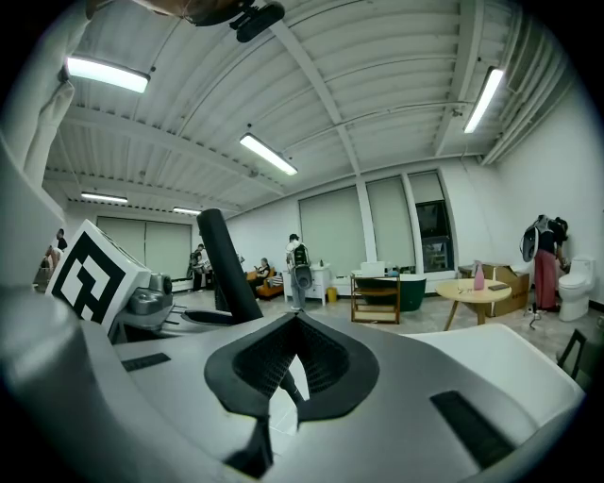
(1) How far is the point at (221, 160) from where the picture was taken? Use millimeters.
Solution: 1958 millimeters
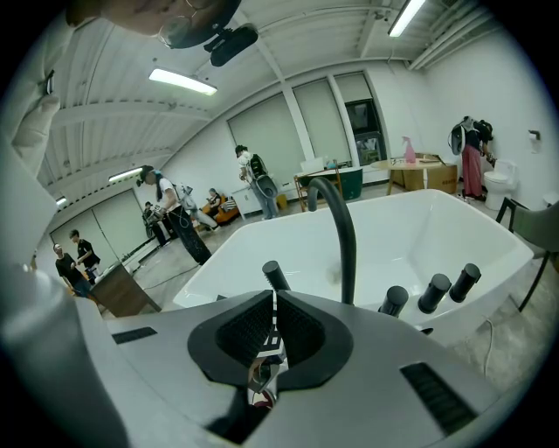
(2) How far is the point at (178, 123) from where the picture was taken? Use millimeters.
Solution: 2107 millimeters
